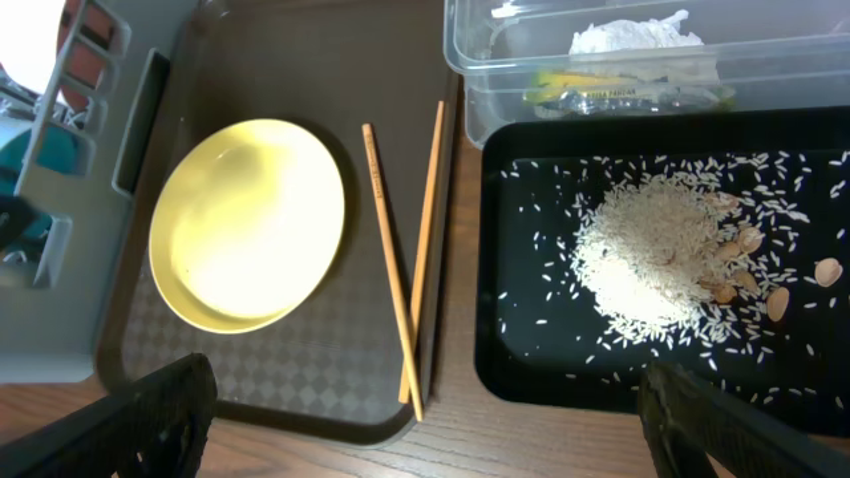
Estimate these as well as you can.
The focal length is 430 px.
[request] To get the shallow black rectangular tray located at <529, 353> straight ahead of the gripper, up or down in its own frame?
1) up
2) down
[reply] 2) down
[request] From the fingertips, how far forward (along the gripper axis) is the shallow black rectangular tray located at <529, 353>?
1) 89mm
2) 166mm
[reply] 2) 166mm
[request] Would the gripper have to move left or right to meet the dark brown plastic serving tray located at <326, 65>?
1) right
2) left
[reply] 2) left
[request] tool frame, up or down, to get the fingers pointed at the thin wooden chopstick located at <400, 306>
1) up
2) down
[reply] 2) down
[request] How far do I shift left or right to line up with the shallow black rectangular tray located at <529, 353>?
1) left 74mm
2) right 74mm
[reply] 2) right 74mm
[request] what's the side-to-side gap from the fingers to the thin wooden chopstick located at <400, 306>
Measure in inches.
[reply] left 0.7in
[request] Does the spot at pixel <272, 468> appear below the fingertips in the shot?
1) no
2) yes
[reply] 2) yes
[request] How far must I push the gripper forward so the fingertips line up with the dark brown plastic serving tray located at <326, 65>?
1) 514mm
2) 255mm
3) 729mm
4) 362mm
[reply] 4) 362mm
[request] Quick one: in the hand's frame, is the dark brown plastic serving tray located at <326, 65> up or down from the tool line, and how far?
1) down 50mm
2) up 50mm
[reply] 2) up 50mm
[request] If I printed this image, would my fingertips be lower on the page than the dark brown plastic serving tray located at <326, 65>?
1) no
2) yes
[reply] 2) yes
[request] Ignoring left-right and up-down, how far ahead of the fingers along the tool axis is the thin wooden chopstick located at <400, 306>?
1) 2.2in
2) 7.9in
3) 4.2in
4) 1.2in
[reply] 2) 7.9in
